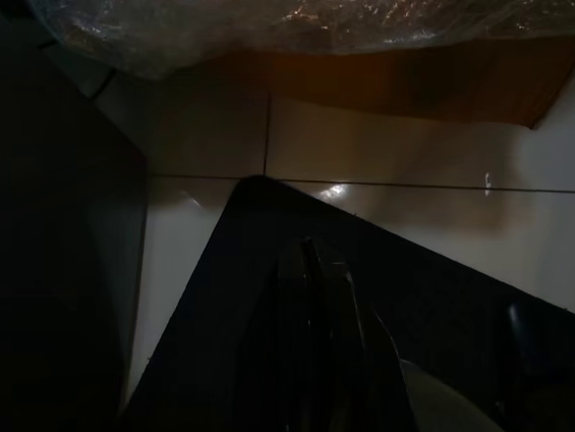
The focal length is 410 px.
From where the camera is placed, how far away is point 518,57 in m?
0.398

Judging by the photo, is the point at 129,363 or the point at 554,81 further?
the point at 129,363

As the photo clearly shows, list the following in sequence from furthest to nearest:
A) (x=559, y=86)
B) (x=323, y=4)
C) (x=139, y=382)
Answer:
1. (x=139, y=382)
2. (x=559, y=86)
3. (x=323, y=4)

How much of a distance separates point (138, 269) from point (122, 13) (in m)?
0.383

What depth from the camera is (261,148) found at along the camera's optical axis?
2.167ft

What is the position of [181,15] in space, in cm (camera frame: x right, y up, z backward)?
(-8.9, 16.9, -33.1)

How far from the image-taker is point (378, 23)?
332 mm

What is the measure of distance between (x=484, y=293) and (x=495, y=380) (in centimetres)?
12.2

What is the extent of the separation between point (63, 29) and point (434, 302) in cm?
57.5

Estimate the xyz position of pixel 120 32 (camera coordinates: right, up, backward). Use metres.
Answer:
(-0.146, 0.161, -0.343)

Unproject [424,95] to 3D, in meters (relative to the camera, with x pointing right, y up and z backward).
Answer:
(0.156, 0.136, -0.455)

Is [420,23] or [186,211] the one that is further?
[186,211]

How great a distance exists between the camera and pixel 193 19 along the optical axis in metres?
0.334

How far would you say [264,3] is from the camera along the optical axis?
0.321 metres

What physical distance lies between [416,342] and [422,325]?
0.027 meters

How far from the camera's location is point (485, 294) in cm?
60.7

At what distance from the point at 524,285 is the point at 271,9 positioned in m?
0.539

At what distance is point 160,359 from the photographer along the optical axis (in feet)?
1.952

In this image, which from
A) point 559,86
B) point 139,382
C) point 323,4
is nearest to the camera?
point 323,4

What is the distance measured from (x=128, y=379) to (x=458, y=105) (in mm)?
583

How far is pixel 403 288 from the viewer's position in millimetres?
611

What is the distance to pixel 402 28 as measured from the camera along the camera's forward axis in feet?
1.103
